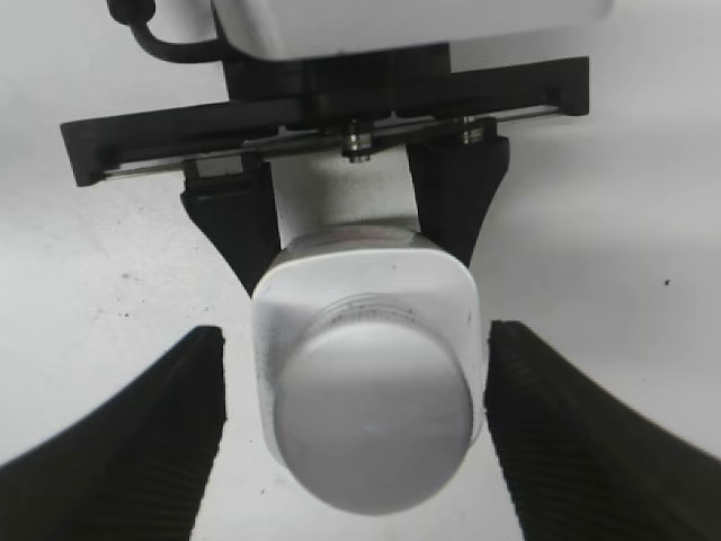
Operator: From the camera, how far is the cap @ x=375, y=428, in inches? Just the number.
Robot: 4.0
Operator: Check if the spot at pixel x=100, y=126 is closer to camera than the spot at pixel x=44, y=72. Answer yes or no.
Robot: Yes.
Operator: How far into the scene is the spot at pixel x=359, y=505, counting from the camera, in inches? Just the number.
Robot: 4.1
